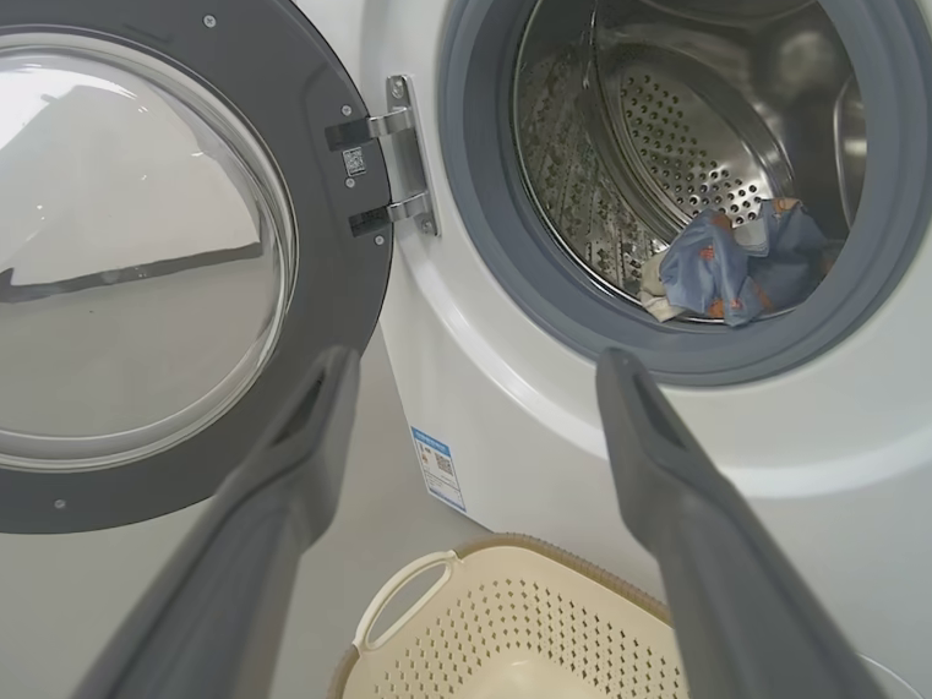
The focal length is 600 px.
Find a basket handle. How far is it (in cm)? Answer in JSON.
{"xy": [446, 557], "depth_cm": 49.4}
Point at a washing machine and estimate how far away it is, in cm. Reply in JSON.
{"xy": [82, 178], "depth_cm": 38.0}
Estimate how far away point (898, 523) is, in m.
0.33
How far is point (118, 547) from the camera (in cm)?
76.2
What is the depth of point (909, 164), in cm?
27.5
